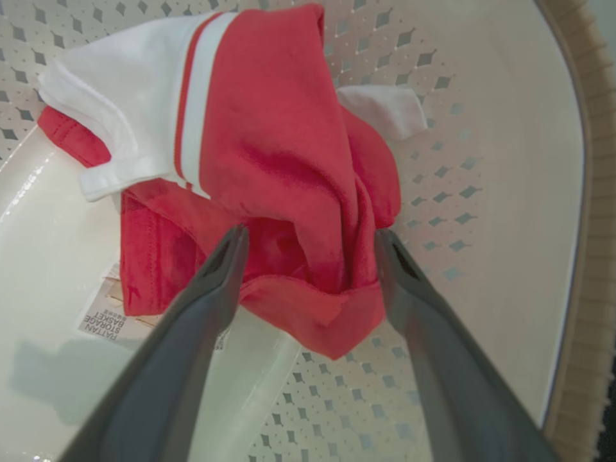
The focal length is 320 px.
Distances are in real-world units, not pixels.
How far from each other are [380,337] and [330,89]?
0.362ft

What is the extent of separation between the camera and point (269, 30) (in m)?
0.105

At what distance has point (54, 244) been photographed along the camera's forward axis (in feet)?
0.541

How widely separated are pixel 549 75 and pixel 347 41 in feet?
0.275

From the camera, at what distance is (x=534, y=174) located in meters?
0.114

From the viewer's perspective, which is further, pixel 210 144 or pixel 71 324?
pixel 71 324

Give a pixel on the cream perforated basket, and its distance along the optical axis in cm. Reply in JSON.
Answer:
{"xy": [532, 193], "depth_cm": 11.3}

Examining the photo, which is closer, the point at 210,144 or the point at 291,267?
the point at 210,144

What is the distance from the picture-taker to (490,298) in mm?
114

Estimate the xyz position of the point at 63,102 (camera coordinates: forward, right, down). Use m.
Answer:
(0.145, -0.119, -0.063)

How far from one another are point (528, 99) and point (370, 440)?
5.80 inches

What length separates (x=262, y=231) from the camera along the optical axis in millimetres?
130

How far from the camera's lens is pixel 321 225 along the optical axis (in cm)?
11.1

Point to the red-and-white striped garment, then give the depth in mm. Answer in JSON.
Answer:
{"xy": [263, 147], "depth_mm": 108}

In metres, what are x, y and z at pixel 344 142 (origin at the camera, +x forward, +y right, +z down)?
(0.111, 0.013, -0.032)

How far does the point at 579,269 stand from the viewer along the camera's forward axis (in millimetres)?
93

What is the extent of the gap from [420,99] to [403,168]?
36 millimetres

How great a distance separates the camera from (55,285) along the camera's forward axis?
16.4 centimetres

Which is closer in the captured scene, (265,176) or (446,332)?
(446,332)
